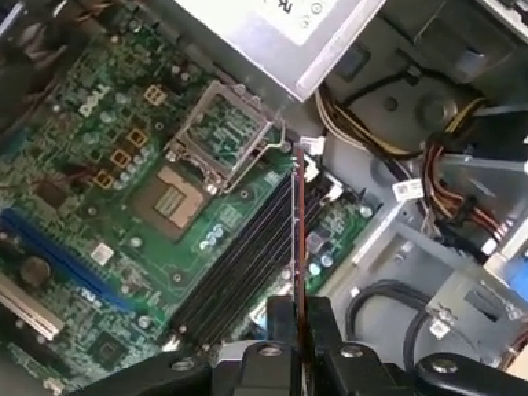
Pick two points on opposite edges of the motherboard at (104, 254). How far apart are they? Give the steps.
Physical size: about 24.9 cm
Edge pixels: (20, 364), (236, 84)
Size in pixels = sqrt((236 - 20)^2 + (364 - 84)^2) = 354 px
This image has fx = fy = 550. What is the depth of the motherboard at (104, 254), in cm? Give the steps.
Depth = focal length * physical size / size in pixels = 550 * 24.9 / 354 = 38.7 cm
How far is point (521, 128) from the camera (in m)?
0.266
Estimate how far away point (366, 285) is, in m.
0.398
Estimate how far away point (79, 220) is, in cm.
37.8
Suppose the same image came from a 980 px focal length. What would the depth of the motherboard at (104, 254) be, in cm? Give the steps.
Depth = focal length * physical size / size in pixels = 980 * 24.9 / 354 = 68.9 cm
